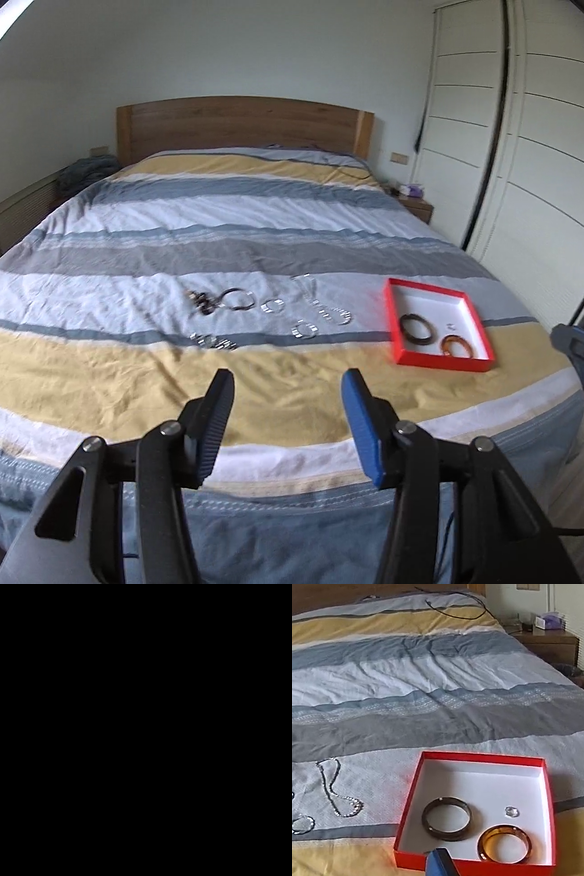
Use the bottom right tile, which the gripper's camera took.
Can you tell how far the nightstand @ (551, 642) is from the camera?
182.4 cm
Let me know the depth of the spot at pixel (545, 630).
192.6 cm
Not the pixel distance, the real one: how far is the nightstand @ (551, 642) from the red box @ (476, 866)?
172.6 cm
